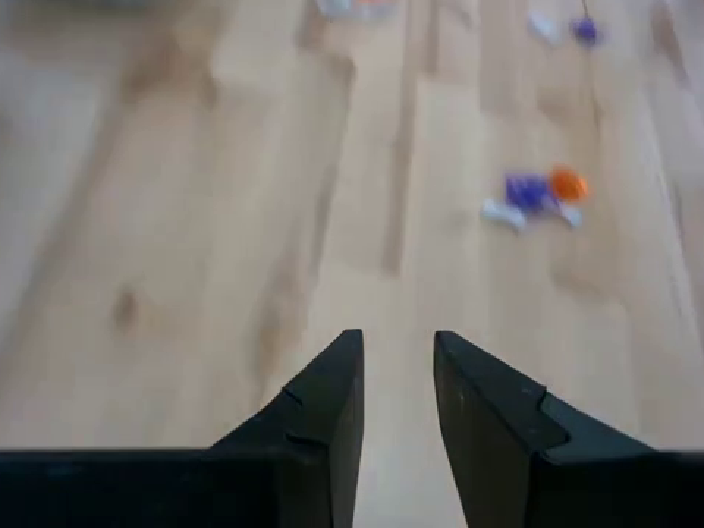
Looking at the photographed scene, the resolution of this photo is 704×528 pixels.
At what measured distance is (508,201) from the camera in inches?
11.29

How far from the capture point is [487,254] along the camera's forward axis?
0.877ft

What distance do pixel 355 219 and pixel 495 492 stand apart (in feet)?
0.662

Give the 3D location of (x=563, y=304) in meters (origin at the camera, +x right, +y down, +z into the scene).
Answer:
(0.117, 0.022, 0.260)

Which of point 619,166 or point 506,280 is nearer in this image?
point 506,280

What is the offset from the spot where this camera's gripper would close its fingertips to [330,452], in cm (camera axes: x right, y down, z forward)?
(-1.4, 0.3, -5.1)

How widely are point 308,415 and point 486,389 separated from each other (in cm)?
2.9

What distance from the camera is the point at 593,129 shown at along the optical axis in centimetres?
32.9

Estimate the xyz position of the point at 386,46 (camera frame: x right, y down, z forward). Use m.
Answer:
(0.024, -0.153, 0.333)

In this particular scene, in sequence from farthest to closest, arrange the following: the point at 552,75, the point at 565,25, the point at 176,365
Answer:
the point at 565,25 > the point at 552,75 > the point at 176,365

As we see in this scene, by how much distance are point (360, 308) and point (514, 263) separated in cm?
9.4

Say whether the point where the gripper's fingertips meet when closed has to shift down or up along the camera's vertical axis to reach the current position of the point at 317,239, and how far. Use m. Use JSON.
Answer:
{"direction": "up", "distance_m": 0.033}

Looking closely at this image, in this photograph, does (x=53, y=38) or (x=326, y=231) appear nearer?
(x=326, y=231)

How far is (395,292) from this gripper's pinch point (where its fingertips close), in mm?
138

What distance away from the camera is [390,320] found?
0.786 feet

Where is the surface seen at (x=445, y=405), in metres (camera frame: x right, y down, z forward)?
(0.019, 0.028, 0.095)

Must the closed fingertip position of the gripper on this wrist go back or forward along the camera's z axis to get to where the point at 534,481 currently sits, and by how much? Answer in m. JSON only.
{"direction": "back", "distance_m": 0.050}

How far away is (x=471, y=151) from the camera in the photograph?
30.1cm

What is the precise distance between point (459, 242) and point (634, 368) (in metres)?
0.114

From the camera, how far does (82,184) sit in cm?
24.6

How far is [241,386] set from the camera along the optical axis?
0.213 meters

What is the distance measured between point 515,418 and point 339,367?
31 mm

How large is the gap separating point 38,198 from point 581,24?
0.407 m

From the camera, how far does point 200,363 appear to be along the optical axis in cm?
21.5

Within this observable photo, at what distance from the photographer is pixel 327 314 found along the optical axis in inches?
9.26

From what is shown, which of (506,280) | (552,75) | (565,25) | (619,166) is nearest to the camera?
(506,280)

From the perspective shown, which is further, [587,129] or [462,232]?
[587,129]
